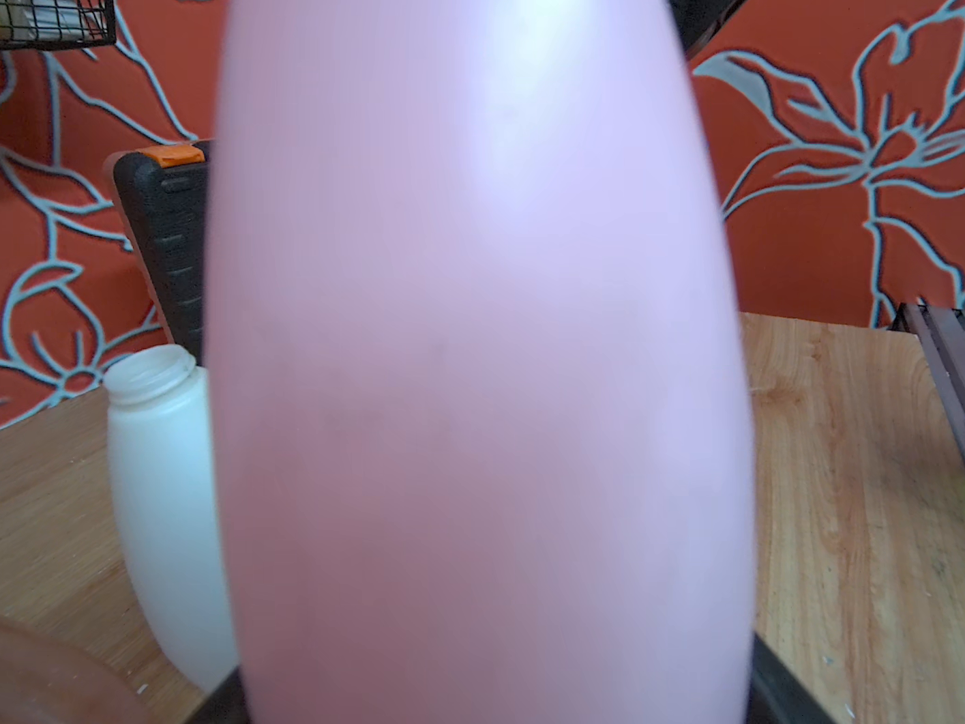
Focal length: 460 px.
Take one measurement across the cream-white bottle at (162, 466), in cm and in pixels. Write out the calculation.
Physical size ~ 12.7 cm
Edges: (149, 348), (185, 675)
Size in the image = sqrt((185 - 149)**2 + (675 - 348)**2) = 329 px
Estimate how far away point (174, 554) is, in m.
0.16
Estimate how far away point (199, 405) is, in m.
0.16
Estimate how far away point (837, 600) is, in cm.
22.6
